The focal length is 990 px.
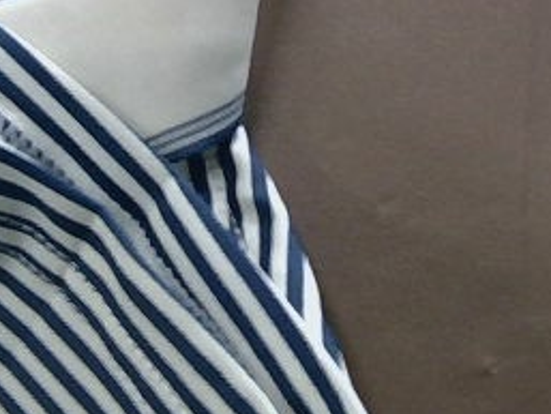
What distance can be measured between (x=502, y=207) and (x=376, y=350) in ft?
0.12

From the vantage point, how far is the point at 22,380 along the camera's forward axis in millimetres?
187

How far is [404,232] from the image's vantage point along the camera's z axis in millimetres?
188

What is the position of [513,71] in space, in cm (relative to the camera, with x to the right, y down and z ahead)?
(4.5, -2.5, 18.8)

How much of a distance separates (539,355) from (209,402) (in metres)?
0.06

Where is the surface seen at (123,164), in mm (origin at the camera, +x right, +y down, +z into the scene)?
(-28, -8, 179)

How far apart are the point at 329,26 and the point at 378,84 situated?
0.01 meters

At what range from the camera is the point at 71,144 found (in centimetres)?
18.0

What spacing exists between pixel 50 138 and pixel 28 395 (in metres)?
0.05

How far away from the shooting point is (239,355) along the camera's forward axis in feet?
0.58

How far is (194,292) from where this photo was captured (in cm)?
17.8

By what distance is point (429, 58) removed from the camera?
0.19m

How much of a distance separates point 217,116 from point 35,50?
3.5 centimetres

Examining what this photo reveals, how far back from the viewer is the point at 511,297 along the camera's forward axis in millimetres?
185

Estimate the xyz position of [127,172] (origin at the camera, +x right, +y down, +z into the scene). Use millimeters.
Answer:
(-27, -6, 179)

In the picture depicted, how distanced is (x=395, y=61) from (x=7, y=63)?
7.3cm

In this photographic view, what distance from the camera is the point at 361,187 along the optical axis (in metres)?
0.19

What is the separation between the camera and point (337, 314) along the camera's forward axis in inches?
7.45
